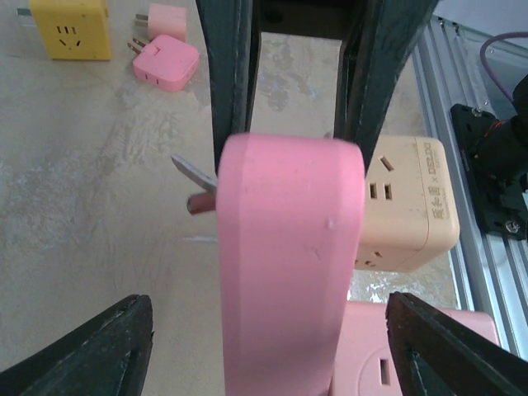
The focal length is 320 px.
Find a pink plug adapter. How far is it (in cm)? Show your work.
Location: (166, 62)
Edges: (128, 45), (192, 74)
Apparent span = √((192 − 128)² + (74 − 45)²) = 70 px
Physical span ≈ 8.1 cm
Depth = focal length × physical span / apparent span = 320 × 8.1 / 70 = 37.0 cm
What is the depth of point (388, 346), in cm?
10.9
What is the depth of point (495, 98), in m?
0.509
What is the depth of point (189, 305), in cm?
25.5
